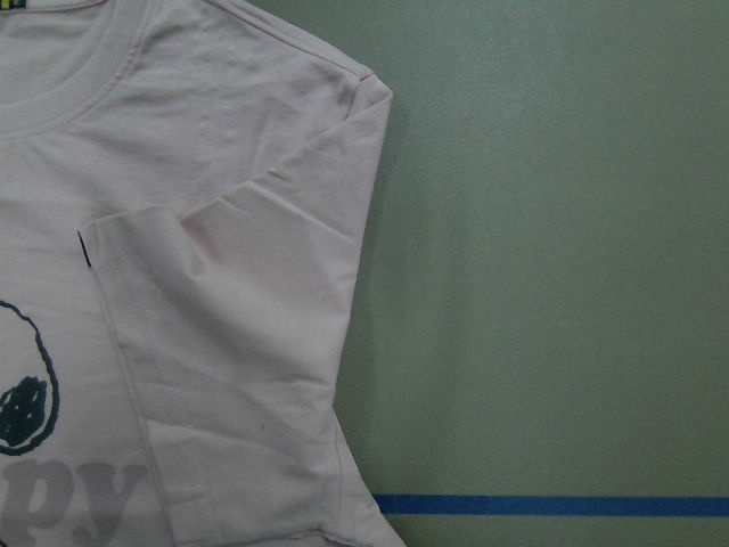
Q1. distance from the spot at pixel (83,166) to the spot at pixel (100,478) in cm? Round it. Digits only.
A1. 16

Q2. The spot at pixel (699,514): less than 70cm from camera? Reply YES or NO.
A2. YES

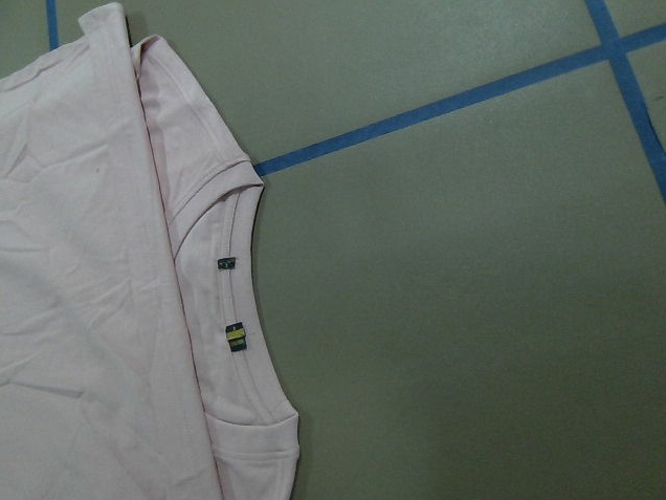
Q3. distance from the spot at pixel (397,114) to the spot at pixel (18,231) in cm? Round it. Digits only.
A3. 31

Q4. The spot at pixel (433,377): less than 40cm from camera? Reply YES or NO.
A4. YES

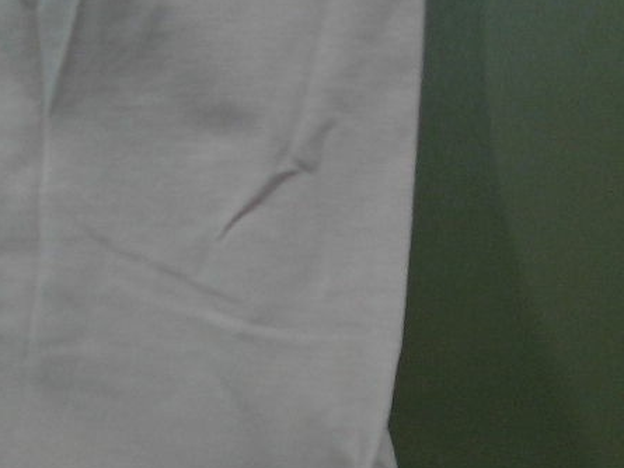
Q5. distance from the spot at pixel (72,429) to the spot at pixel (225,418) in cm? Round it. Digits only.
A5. 5

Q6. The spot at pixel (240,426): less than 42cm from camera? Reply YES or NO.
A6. YES

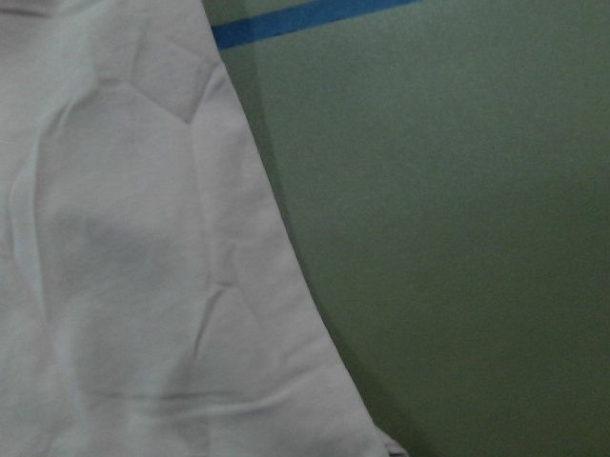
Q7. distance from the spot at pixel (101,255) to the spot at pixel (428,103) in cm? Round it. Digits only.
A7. 14

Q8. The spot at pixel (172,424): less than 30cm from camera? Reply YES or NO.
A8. YES

